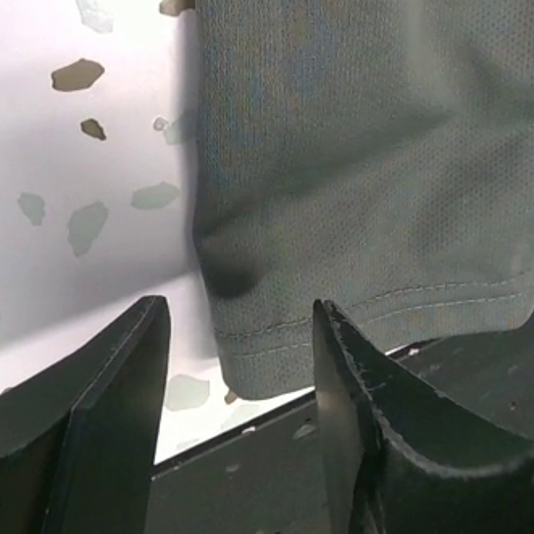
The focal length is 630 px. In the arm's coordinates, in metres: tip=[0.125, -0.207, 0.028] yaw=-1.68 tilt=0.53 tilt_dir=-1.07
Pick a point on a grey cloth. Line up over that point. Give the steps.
Grey cloth: pixel (458, 7)
Spot straight below the gripper: (213, 270)
Error right in the picture ≈ 0.070 m
Error up in the picture ≈ 0.058 m
Picture right, in the arm's axes = (cos(yaw), sin(yaw)) = (cos(-1.68), sin(-1.68)) = (-0.109, -0.994)
Picture up, in the arm's axes = (-sin(yaw), cos(yaw)) = (0.994, -0.109)
Move = error right · picture right + error up · picture up = 0.070 · (-0.109, -0.994) + 0.058 · (0.994, -0.109) = (0.050, -0.076) m
New position = tip + move = (0.125, -0.207) + (0.050, -0.076) = (0.175, -0.283) m
Distance to move = √(0.050² + (-0.076)²) = 0.091 m
Lined up before the move (within 0.02 m)? 0.091 ≥ 0.02, so no
